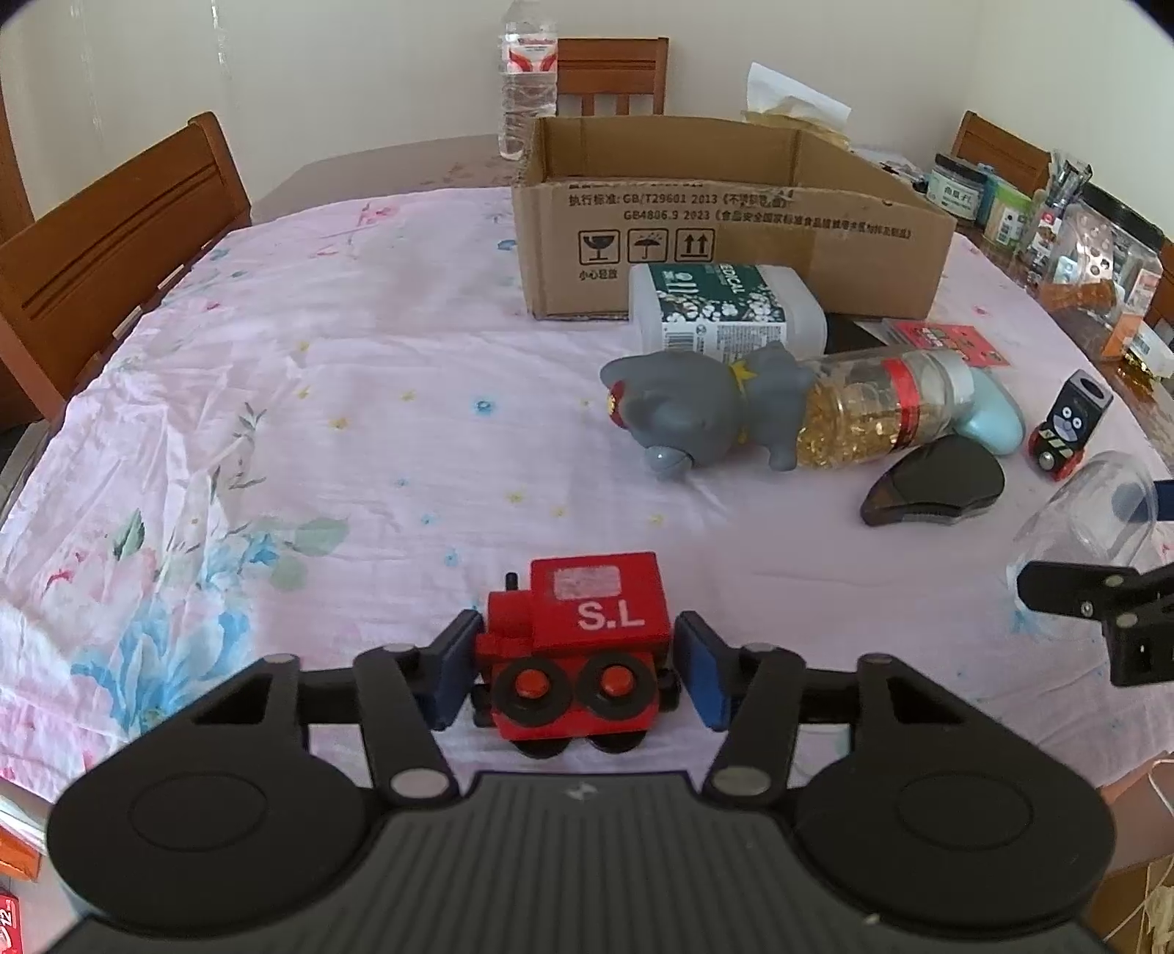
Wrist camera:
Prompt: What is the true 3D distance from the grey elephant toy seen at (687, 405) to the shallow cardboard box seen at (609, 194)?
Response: ~4.8 inches

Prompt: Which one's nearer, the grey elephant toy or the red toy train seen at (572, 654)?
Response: the red toy train

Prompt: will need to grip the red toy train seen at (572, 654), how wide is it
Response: ~1.9 inches

